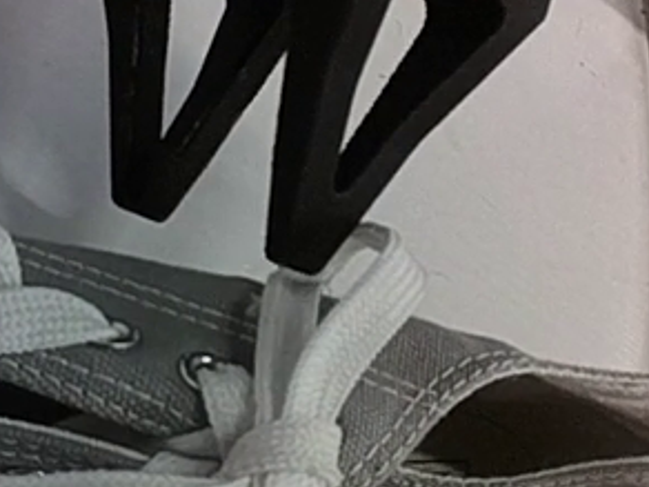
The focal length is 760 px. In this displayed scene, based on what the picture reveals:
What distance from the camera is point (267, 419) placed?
99 mm

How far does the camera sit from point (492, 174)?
0.897ft

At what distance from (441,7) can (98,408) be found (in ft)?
0.330

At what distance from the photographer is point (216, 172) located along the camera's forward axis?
0.679 feet

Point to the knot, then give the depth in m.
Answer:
[272, 463], 0.093 m

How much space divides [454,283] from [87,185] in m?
0.115

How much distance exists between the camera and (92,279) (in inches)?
4.43

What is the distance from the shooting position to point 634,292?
287 millimetres

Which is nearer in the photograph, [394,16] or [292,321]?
[292,321]

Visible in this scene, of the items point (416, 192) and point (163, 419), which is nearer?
point (163, 419)

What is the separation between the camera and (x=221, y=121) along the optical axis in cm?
16.1

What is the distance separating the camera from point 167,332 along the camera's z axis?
0.110 metres

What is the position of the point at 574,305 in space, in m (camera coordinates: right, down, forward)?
(0.090, 0.021, 0.261)

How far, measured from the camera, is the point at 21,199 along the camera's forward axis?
172mm

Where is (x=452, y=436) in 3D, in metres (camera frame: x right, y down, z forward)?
(0.027, 0.039, 0.152)

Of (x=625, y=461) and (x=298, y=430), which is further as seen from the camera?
(x=625, y=461)

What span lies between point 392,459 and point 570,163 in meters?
0.223

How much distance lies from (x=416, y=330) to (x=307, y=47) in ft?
0.173
